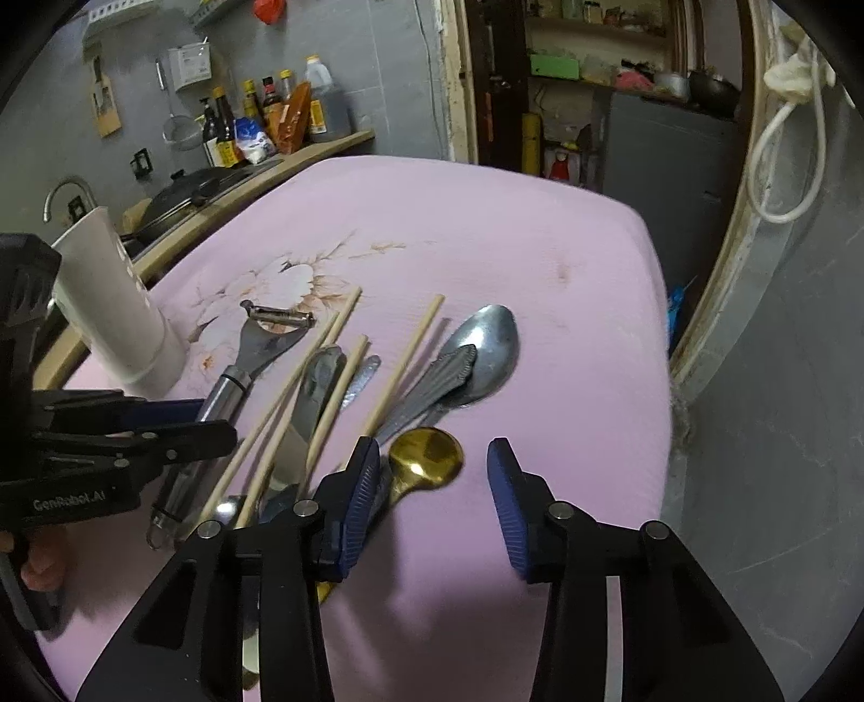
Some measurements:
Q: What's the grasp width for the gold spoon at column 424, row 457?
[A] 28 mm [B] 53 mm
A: [A] 28 mm
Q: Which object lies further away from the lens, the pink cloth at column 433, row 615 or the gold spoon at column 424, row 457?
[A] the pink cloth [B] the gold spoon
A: [B] the gold spoon
